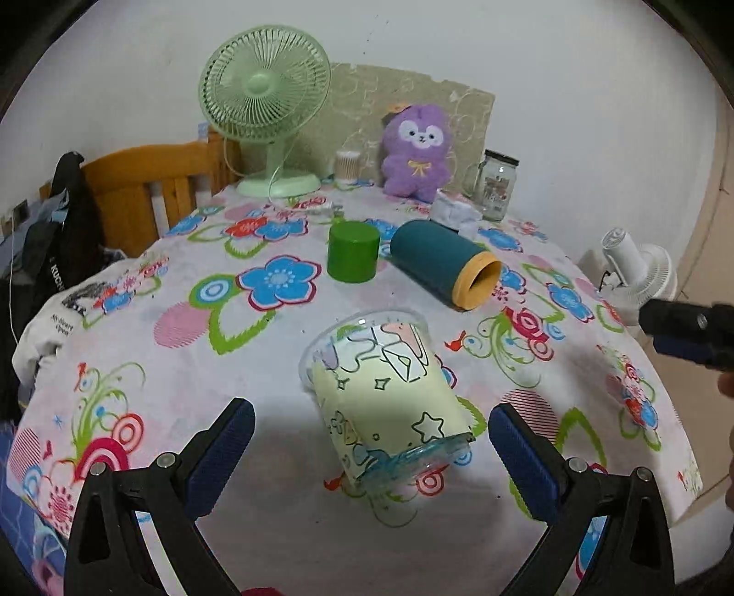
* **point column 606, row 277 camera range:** 57.6 centimetres
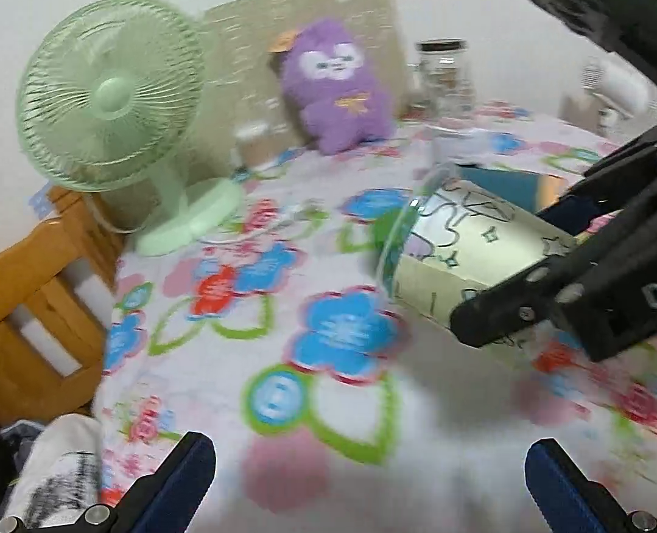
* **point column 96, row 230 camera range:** 50.9 centimetres
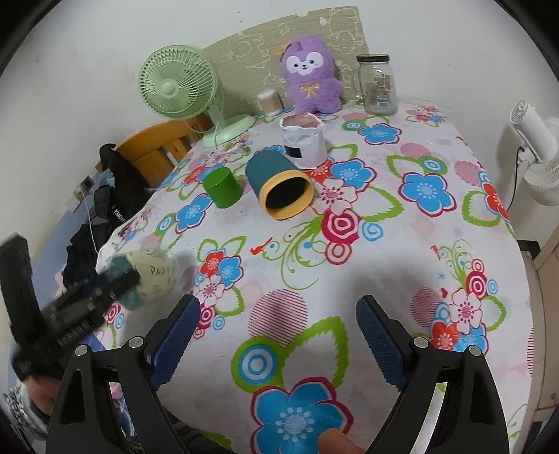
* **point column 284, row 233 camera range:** 25.8 centimetres
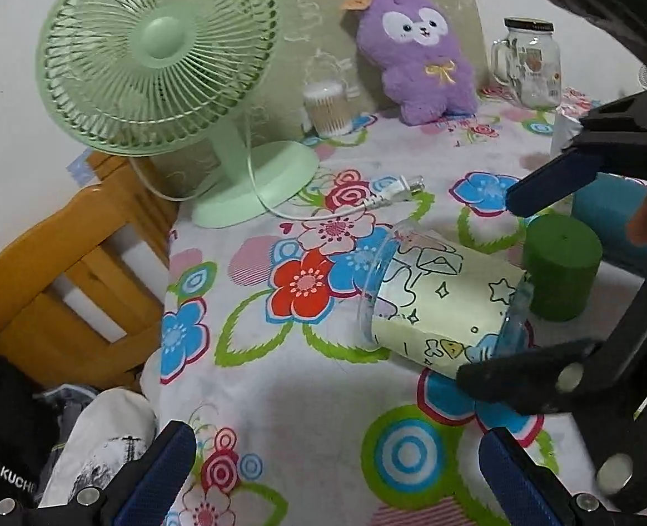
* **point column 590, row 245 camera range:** 15.3 centimetres
